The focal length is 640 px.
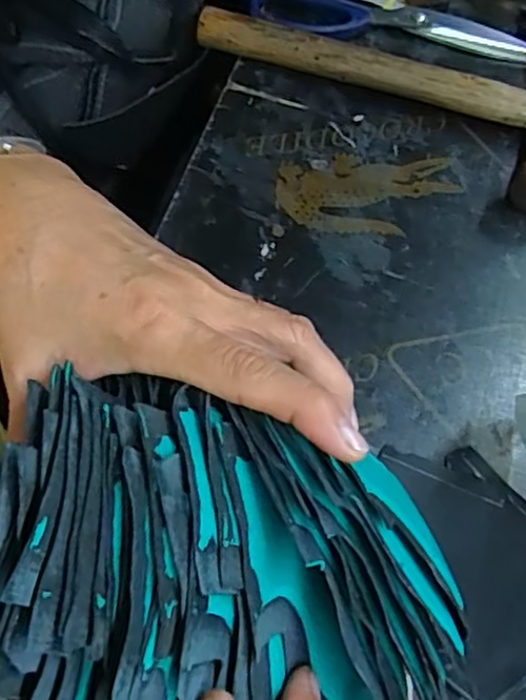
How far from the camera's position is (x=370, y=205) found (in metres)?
0.366

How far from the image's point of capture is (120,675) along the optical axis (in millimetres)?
181

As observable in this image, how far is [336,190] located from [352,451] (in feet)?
0.684

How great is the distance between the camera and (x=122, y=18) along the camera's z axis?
50.4cm

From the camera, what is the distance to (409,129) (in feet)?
1.250

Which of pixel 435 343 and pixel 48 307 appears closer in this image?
pixel 48 307

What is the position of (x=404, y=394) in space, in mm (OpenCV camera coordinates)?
(73, 22, 326)

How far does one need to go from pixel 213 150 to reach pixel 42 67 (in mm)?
186

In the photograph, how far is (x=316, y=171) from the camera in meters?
0.374

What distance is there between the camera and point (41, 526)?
192 millimetres

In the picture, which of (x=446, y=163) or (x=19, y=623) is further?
(x=446, y=163)

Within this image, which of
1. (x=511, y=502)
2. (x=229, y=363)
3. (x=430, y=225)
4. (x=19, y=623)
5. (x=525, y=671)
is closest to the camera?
(x=19, y=623)

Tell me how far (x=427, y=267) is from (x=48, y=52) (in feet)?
1.042

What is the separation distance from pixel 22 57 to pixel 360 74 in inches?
9.99

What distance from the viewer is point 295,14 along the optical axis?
40.5 centimetres

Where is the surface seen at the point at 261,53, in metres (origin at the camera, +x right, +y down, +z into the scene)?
(0.000, -0.183, 0.389)

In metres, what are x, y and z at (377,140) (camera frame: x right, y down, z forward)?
(0.070, -0.127, 0.380)

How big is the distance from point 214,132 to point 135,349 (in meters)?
0.198

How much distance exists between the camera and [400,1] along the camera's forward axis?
0.410 m

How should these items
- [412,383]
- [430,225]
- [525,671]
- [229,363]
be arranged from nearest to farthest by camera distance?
1. [229,363]
2. [525,671]
3. [412,383]
4. [430,225]

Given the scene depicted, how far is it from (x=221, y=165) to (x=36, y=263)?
16.7 centimetres

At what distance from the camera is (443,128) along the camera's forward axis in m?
0.382
